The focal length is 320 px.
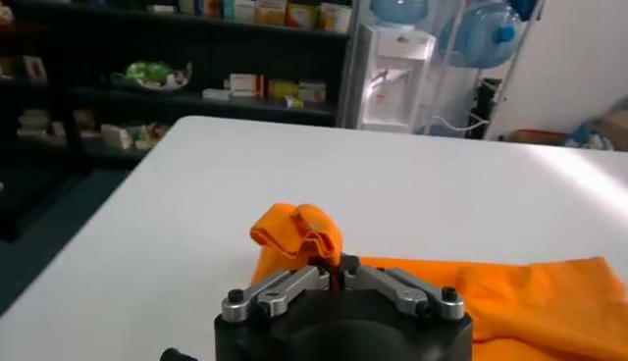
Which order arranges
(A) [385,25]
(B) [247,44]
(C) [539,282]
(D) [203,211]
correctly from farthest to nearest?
(B) [247,44]
(A) [385,25]
(D) [203,211]
(C) [539,282]

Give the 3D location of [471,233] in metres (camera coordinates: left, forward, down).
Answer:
(-0.205, 0.421, 0.063)

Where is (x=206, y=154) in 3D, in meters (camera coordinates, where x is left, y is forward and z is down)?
(0.175, 0.526, -0.051)

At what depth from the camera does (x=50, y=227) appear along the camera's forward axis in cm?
149.7

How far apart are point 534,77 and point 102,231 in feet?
7.37

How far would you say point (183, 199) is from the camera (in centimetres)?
42.4

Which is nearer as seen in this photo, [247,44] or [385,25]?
[385,25]

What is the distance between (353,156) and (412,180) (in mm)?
109

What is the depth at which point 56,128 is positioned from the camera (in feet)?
6.12

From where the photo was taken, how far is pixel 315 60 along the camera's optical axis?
1.76m

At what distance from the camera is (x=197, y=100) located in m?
1.63

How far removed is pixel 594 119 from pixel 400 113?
1391mm

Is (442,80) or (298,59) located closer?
(442,80)

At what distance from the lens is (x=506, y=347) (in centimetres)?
27.2

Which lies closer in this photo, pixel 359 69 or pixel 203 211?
pixel 203 211

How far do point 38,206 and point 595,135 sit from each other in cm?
301.2

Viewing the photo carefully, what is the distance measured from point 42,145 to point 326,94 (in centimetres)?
163.2

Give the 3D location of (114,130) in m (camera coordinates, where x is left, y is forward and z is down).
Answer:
(1.127, 1.812, -0.309)

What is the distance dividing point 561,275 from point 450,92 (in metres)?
1.75

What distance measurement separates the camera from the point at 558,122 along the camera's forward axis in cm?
203.0

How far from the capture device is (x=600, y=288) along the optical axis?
332mm

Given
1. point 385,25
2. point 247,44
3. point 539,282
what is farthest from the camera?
point 247,44

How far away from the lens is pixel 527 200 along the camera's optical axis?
0.50 m
